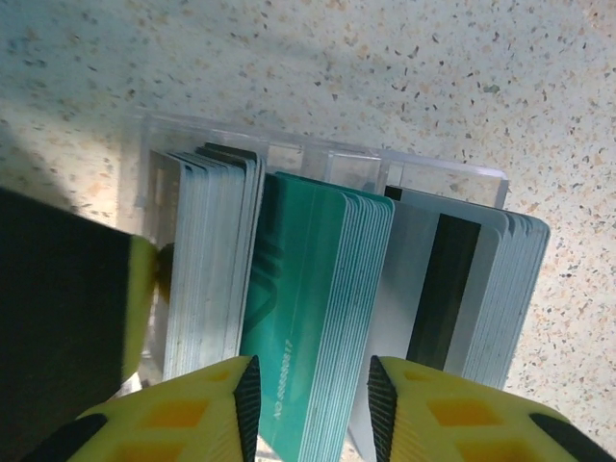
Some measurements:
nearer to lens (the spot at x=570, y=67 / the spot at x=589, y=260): spot at x=570, y=67
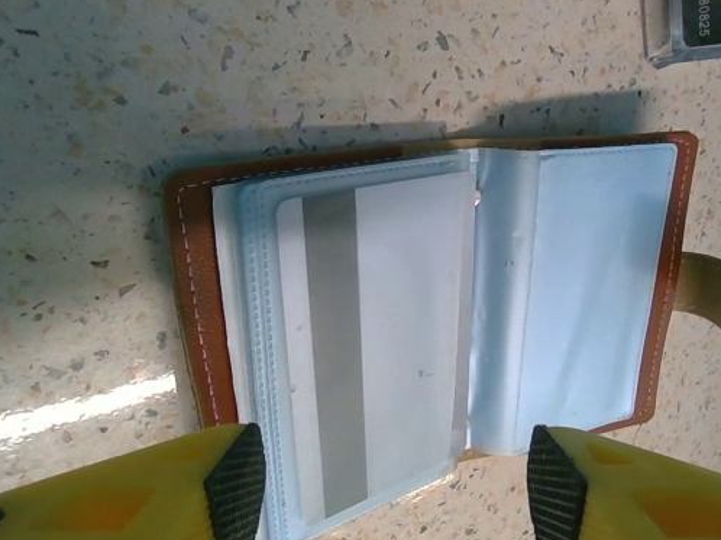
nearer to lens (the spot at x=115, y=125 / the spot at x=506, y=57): spot at x=115, y=125
